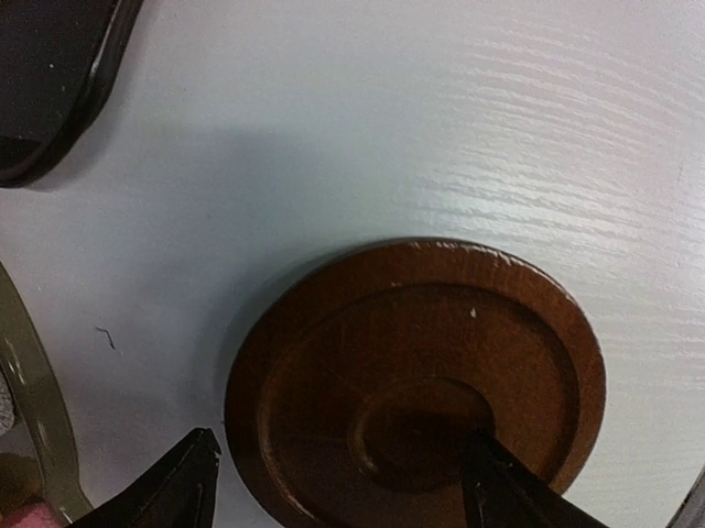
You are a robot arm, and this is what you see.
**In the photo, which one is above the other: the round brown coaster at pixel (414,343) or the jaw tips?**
the round brown coaster at pixel (414,343)

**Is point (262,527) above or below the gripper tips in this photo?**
below

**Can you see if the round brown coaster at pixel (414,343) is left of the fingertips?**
no

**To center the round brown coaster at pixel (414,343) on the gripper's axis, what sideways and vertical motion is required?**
0.018 meters to the right / 0.031 meters up

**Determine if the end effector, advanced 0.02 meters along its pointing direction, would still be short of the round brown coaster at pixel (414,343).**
no

